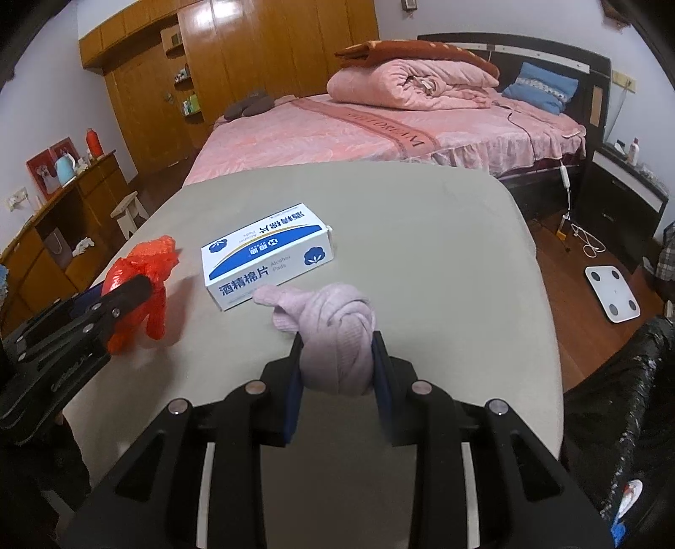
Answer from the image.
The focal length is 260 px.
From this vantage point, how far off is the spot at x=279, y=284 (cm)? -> 20.5 cm
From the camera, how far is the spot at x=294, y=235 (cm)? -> 19.6 cm
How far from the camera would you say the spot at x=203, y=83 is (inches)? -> 77.3 in
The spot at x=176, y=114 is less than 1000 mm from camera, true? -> no
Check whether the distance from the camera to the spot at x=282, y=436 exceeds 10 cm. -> no
